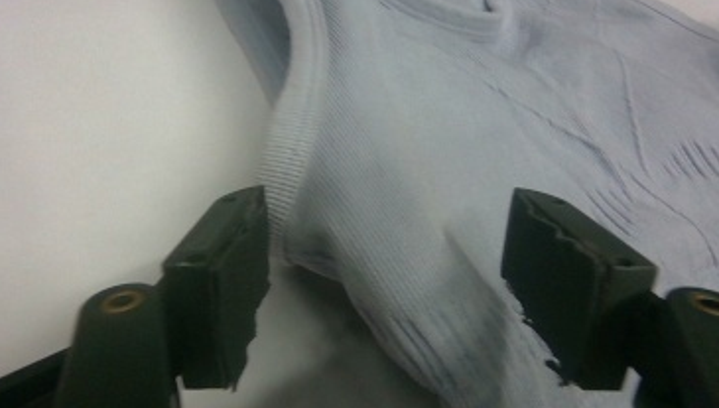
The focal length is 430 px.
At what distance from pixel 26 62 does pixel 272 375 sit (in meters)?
0.15

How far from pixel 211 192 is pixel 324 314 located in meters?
0.06

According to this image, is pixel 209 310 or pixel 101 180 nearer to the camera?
pixel 209 310

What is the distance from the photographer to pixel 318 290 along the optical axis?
142mm

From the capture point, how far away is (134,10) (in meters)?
0.19

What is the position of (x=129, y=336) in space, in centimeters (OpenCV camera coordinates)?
(-3.4, 1.9, 6.1)

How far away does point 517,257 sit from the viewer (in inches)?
3.86

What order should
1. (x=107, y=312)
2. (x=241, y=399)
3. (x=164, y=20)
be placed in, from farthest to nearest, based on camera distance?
(x=164, y=20) → (x=241, y=399) → (x=107, y=312)

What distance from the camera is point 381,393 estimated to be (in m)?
0.13

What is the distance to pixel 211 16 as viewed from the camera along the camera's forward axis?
8.02 inches

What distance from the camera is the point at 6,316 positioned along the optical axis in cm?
11.8

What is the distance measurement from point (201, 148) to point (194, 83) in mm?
35

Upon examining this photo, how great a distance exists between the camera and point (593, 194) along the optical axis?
7.93 inches

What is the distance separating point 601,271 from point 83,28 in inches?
8.34

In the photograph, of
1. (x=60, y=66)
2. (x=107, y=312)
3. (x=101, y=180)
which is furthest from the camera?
(x=60, y=66)

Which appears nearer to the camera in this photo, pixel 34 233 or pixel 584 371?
pixel 584 371

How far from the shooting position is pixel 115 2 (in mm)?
193

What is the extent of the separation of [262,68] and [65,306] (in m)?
0.12

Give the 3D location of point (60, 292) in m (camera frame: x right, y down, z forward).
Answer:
(-0.089, 0.026, 0.124)

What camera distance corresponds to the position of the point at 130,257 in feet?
0.44

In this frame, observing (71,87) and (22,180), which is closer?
(22,180)

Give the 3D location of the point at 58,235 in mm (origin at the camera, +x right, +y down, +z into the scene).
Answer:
(-96, 10, 133)
